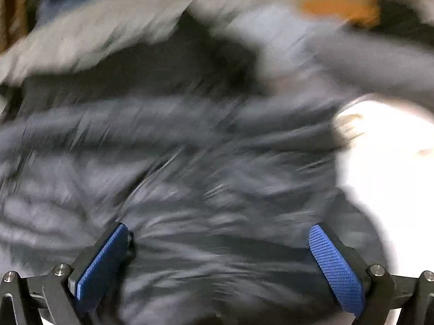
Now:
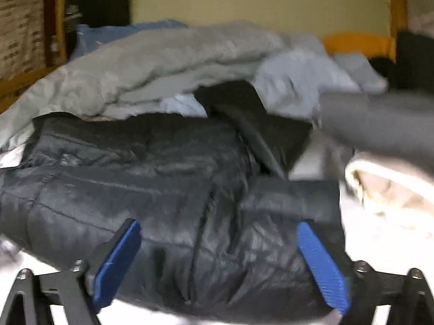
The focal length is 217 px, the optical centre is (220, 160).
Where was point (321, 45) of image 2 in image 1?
[297, 5]
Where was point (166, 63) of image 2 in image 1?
[129, 22]
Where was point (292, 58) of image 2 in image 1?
[267, 13]
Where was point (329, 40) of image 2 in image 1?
[305, 3]
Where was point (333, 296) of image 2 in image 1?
on the gripper
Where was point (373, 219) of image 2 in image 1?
[388, 169]
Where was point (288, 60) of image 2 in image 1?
[263, 15]
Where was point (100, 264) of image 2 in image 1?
on the gripper
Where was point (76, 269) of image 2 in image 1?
on the gripper
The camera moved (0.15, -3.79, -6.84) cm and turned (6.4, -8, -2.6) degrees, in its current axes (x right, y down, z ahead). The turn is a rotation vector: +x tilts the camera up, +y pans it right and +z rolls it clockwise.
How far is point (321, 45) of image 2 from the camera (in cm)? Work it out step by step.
Same point in image 1: (297, 5)
Lens distortion: too large to triangulate
Depth by eye ≈ 65.7 cm
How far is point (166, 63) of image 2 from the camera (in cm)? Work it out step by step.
Same point in image 1: (129, 22)
Lens distortion: too large to triangulate
Depth by eye ≈ 64.3 cm
